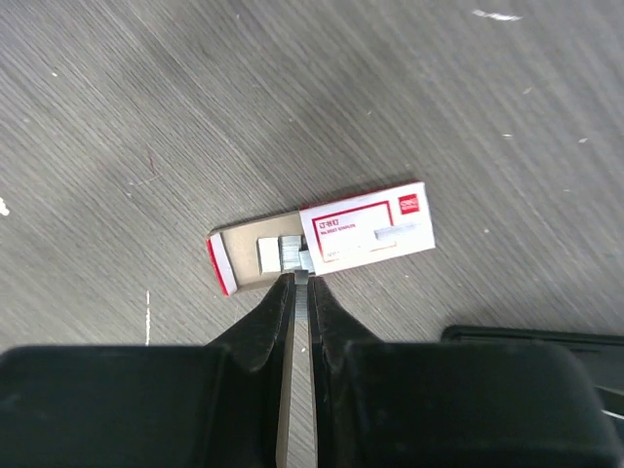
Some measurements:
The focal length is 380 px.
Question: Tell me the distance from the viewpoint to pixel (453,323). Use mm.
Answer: 236

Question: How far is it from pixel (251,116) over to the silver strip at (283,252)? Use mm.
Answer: 77

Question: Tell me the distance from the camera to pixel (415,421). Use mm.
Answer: 30

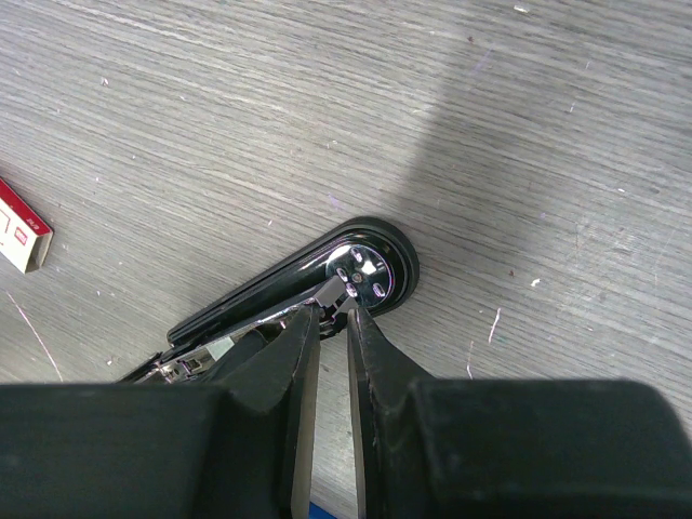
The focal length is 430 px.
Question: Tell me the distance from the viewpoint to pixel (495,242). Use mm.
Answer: 158

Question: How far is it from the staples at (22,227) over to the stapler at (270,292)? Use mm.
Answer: 169

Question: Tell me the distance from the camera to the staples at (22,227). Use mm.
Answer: 249

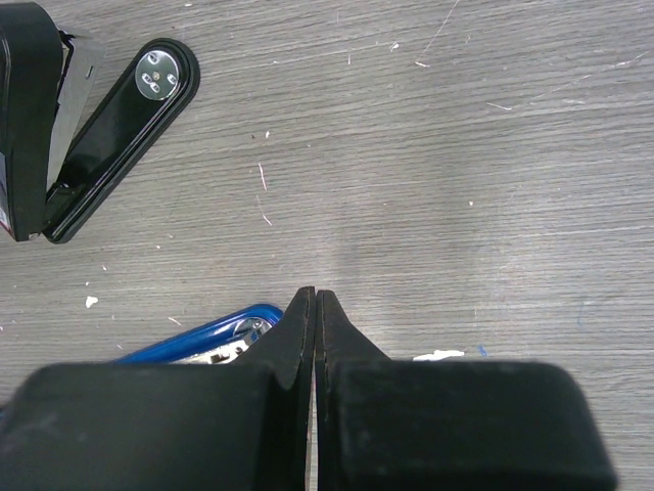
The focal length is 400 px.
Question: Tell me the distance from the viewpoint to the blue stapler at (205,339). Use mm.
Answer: 259

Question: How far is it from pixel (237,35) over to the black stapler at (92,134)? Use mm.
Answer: 112

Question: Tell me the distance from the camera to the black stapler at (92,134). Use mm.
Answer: 255

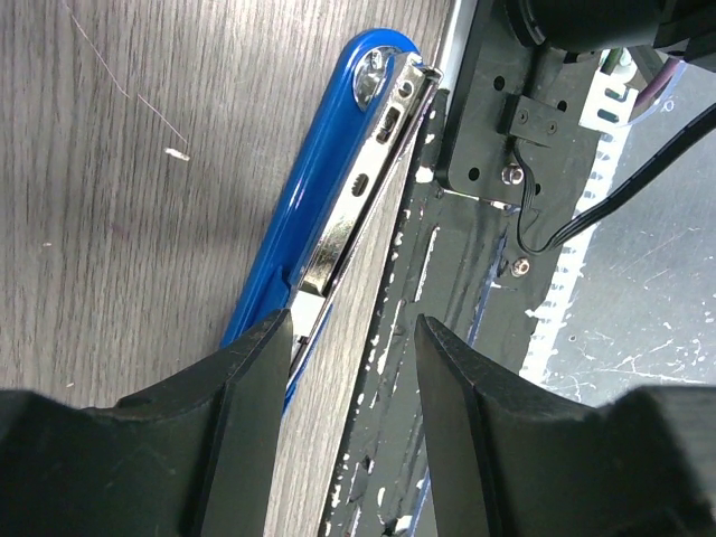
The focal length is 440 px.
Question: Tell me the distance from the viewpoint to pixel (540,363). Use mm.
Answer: 274

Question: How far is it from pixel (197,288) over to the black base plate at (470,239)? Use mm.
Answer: 133

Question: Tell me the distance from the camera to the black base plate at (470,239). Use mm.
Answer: 224

